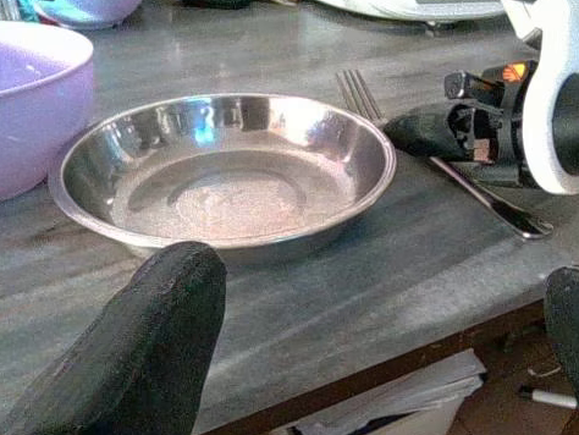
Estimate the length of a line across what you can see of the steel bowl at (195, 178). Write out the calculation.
Physical span ~ 15.1 cm
Edges: (49, 178), (391, 178)
Span in the image = 391 - 49 = 342 px
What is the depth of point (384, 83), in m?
0.416
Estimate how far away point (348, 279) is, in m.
0.214
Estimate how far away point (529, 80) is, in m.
0.223
